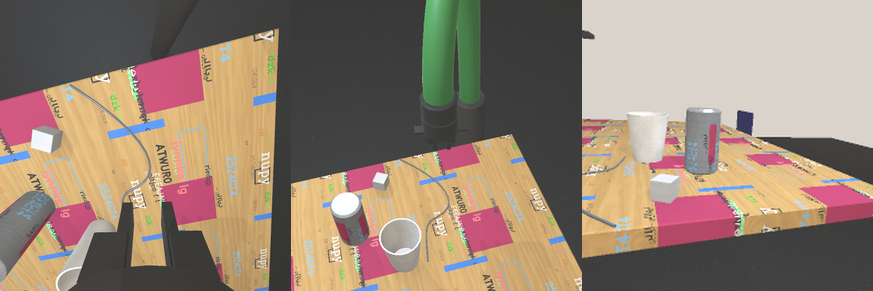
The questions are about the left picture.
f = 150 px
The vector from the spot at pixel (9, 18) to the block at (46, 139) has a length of 1.03 meters.
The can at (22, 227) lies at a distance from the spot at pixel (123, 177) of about 0.16 meters.
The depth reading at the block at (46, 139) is 0.23 meters.
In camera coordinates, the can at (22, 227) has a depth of 0.23 meters.
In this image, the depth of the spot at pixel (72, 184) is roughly 0.29 meters.
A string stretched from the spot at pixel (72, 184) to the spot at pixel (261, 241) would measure 0.42 meters.
